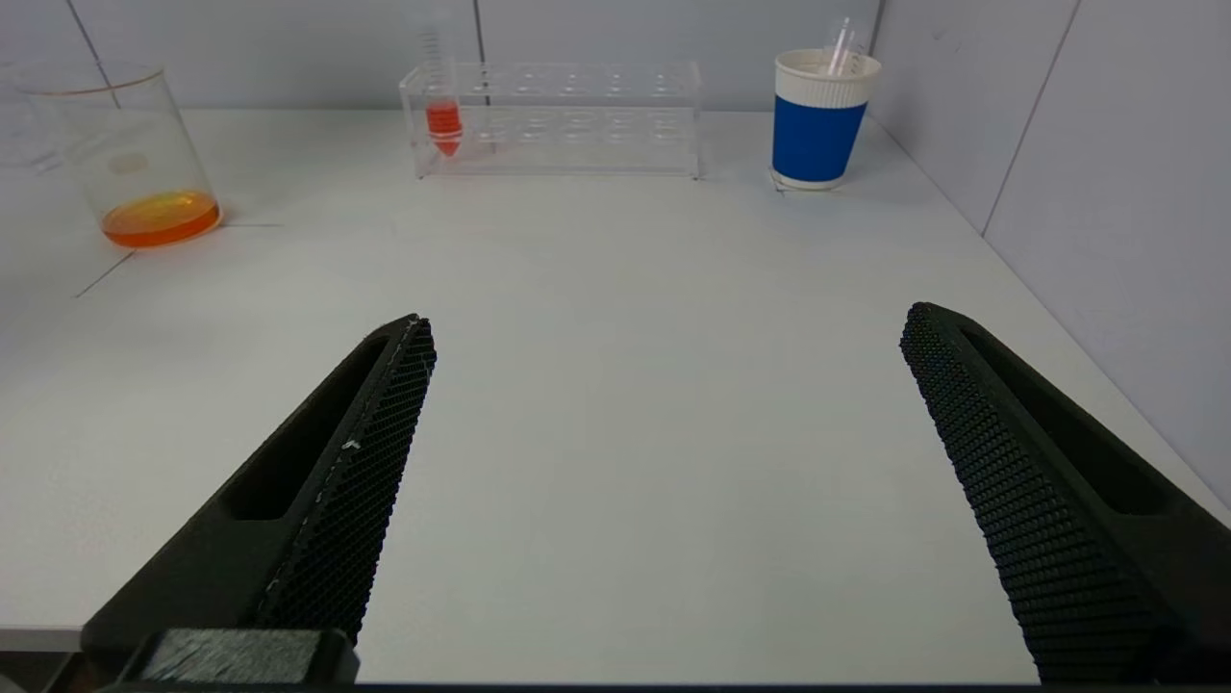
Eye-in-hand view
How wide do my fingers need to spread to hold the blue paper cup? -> 0.064 m
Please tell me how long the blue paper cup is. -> 0.109 m
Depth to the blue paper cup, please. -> 0.452 m
